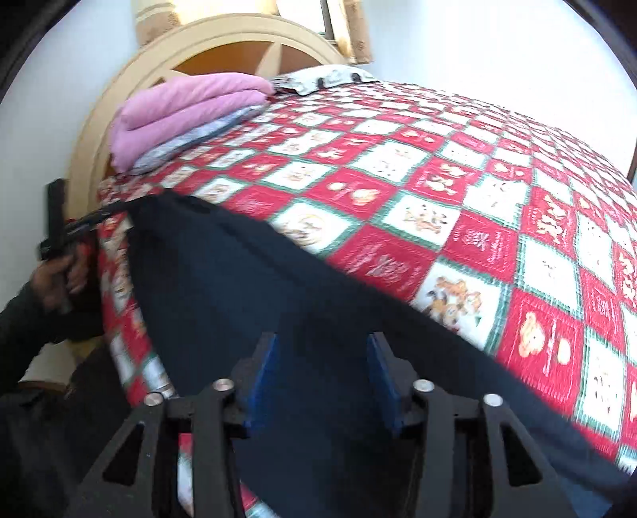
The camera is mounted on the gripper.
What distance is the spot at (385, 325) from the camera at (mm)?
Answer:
154
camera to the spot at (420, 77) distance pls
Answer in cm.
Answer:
134.0
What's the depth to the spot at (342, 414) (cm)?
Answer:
12.0
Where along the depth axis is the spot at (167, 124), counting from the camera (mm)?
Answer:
447
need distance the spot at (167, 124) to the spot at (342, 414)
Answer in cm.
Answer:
69.3
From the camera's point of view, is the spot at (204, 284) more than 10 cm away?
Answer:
Yes
